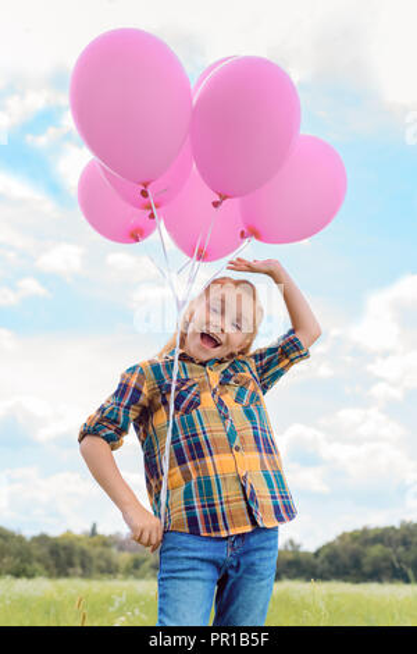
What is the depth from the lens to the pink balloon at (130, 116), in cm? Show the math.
Edges: (133, 28), (133, 183)
True size across the view ≈ 35.1 cm
Size in the image = 183 - 28 = 155 px
Focal length ≈ 590 px
Distance = focal length * true size / size in the image = 590 * 35.1 / 155 = 133.6 cm
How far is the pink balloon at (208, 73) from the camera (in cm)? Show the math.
Edges: (192, 94), (233, 55)
True size across the view ≈ 14.1 cm
Size in the image = sqrt((233 - 192)^2 + (94 - 55)^2) = 57 px
Distance = focal length * true size / size in the image = 590 * 14.1 / 57 = 145.9 cm
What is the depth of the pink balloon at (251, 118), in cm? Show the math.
Edges: (242, 56), (242, 197)
True size across the view ≈ 32.7 cm
Size in the image = 197 - 56 = 141 px
Distance = focal length * true size / size in the image = 590 * 32.7 / 141 = 136.8 cm
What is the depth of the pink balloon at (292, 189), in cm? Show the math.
Edges: (329, 144), (245, 235)
True size across the view ≈ 34.3 cm
Size in the image = sqrt((329 - 245)^2 + (235 - 144)^2) = 124 px
Distance = focal length * true size / size in the image = 590 * 34.3 / 124 = 163.2 cm
